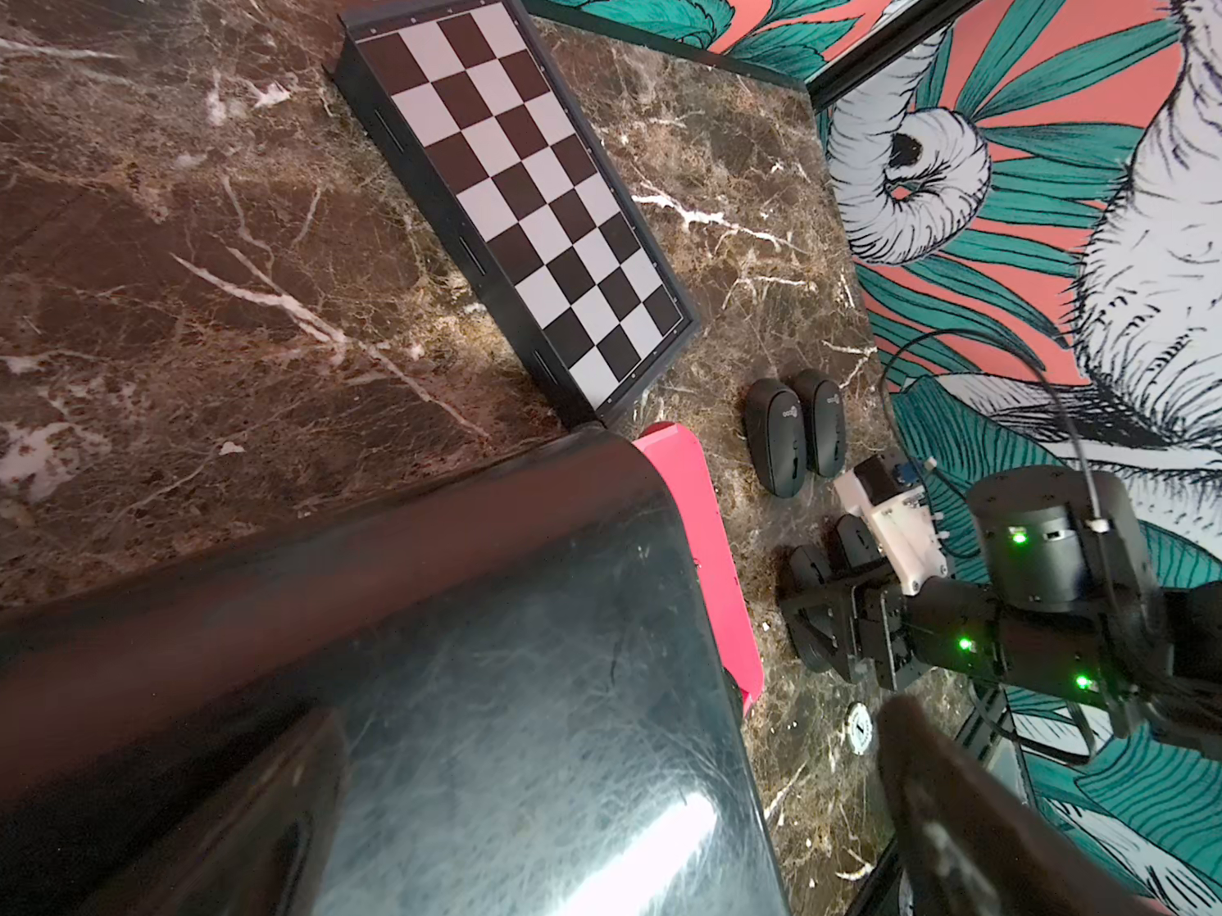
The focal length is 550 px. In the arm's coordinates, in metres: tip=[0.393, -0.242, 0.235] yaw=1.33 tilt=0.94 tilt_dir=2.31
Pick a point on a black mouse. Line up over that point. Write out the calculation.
Black mouse: at (772, 411)
Where the gripper would land: (518, 703)
Gap right in the image ≈ 0.306 m
Gap up in the image ≈ 0.151 m
Image right, in the arm's axes = (cos(yaw), sin(yaw)) = (cos(1.33), sin(1.33)) = (0.238, 0.971)
Image up, in the arm's axes = (-sin(yaw), cos(yaw)) = (-0.971, 0.238)
Move = gap right × image right + gap up × image up = 0.306 × (0.238, 0.971) + 0.151 × (-0.971, 0.238) = (-0.074, 0.333) m
Goal = tip + move = (0.393, -0.242) + (-0.074, 0.333) = (0.319, 0.091) m
Length of the move = √((-0.074)² + 0.333²) = 0.341 m
Lined up before the move (within 0.02 m)? 0.341 ≥ 0.02, so no
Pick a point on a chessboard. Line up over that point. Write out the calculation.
Chessboard: at (450, 83)
Where the gripper would land: (518, 703)
Gap right in the image ≈ 0.019 m, ignoring height (the point only appears left of the landing spot because of the viewpoint)
Gap up in the image ≈ 0.280 m
Image right, in the arm's axes = (cos(yaw), sin(yaw)) = (cos(1.33), sin(1.33)) = (0.238, 0.971)
Image up, in the arm's axes = (-sin(yaw), cos(yaw)) = (-0.971, 0.238)
Move = gap right × image right + gap up × image up = 0.019 × (0.238, 0.971) + 0.280 × (-0.971, 0.238) = (-0.267, 0.085) m
Goal = tip + move = (0.393, -0.242) + (-0.267, 0.085) = (0.126, -0.157) m
Length of the move = √((-0.267)² + 0.085²) = 0.280 m
Lined up before the move (within 0.02 m)? 0.280 ≥ 0.02, so no
